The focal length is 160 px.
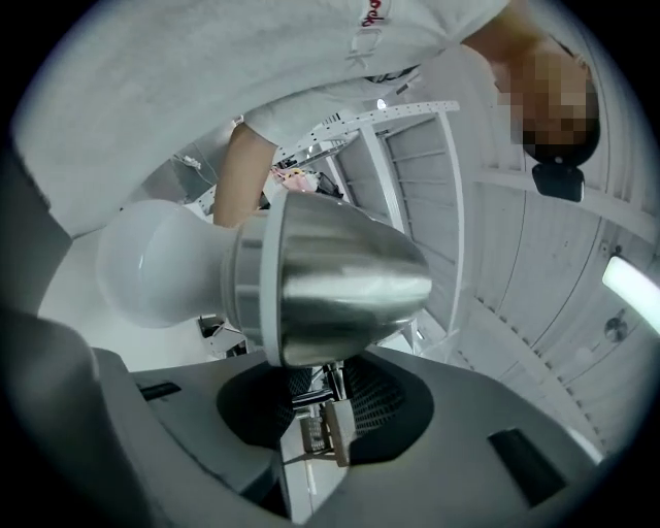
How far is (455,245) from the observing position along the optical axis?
0.85m

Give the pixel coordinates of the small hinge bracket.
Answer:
[316,433]

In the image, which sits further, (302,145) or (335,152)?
(335,152)

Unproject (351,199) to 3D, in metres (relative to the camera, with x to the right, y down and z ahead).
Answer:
(0.159, -0.493, 1.163)

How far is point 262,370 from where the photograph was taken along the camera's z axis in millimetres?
65

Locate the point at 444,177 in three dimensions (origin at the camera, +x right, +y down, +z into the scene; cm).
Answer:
(63.4, -47.0, 68.7)

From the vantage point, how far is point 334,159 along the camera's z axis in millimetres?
979

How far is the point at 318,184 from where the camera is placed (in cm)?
70.4

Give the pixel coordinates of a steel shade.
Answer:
(341, 278)

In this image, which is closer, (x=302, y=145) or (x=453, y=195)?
(x=302, y=145)

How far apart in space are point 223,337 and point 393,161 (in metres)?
1.39

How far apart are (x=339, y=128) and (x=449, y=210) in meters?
0.78

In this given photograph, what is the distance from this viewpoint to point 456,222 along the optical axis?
2.493 feet

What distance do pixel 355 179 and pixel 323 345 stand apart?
1041mm

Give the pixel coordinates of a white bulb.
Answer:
[155, 262]

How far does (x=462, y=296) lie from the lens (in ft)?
6.67

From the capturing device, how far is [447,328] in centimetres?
132.1

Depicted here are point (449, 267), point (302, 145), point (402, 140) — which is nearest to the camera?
point (302, 145)

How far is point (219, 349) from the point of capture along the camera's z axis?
0.17 m

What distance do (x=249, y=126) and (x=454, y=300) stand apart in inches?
61.03
